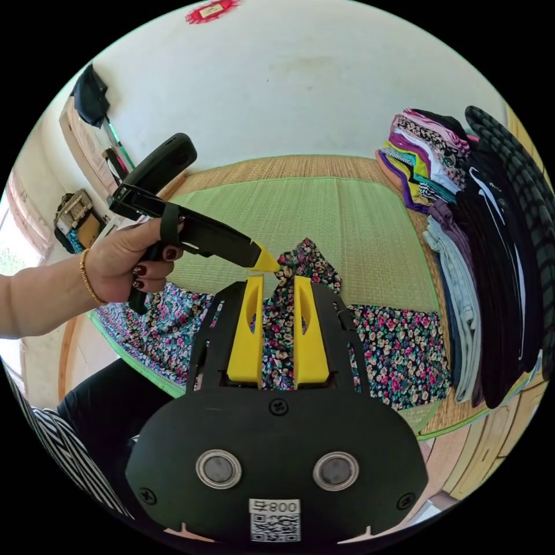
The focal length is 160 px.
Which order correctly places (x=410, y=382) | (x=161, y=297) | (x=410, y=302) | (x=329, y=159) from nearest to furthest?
1. (x=410, y=382)
2. (x=410, y=302)
3. (x=161, y=297)
4. (x=329, y=159)

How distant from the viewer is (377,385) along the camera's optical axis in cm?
15.9

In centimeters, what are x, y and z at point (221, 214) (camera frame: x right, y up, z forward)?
(-17.4, 19.9, 43.5)

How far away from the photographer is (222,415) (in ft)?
0.13

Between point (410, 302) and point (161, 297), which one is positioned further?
point (161, 297)

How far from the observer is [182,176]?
657mm

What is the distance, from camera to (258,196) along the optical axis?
1.461 ft

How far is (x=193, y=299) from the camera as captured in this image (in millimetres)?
258

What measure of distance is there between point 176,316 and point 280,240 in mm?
250

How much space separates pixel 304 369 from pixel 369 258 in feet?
0.88

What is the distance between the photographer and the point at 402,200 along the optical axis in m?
0.34

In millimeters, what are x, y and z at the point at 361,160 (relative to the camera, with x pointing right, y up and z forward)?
(322, 488, 495)

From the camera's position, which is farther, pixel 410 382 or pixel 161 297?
pixel 161 297

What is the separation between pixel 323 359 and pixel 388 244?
305 millimetres

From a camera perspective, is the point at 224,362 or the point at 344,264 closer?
the point at 224,362

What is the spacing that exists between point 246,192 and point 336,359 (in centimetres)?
54.3

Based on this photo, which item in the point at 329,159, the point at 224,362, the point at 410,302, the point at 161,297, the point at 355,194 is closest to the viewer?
the point at 224,362

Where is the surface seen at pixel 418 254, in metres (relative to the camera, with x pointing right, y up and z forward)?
(0.271, 0.056, 0.249)

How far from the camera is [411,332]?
0.18 m

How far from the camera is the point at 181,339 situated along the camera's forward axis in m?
0.23

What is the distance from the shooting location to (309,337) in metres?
0.07

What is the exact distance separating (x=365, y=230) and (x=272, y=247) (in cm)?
19.8

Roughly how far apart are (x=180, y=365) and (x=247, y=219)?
13.74 inches
